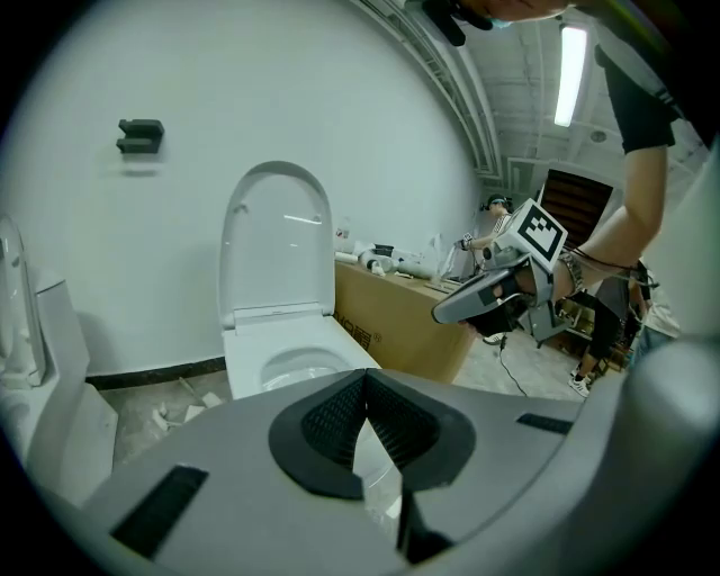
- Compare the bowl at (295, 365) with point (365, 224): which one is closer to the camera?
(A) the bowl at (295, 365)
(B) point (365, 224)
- (A)
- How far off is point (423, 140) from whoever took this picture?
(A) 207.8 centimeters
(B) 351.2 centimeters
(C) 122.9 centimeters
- (C)
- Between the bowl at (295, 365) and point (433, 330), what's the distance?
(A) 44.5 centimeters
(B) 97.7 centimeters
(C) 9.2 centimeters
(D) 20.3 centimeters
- (A)
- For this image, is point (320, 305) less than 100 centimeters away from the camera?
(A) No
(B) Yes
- (B)
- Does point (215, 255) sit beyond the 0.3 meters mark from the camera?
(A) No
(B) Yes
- (B)
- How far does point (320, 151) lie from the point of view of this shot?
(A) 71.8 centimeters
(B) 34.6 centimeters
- (A)
